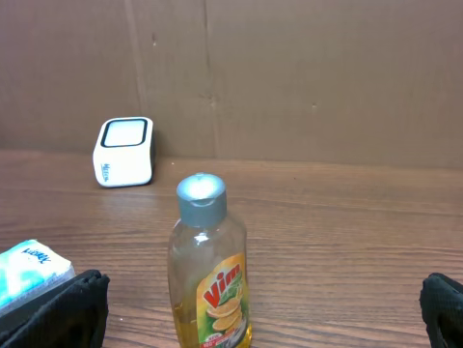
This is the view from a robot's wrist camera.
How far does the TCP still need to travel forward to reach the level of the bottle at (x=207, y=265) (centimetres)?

9.0

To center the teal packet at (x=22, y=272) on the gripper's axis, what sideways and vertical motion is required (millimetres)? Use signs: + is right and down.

[-161, 70]

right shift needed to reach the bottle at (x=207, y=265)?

nope

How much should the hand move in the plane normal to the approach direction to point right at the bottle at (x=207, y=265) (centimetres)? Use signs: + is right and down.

[-4.3, 7.0]

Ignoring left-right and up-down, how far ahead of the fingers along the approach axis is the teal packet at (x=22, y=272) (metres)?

0.082

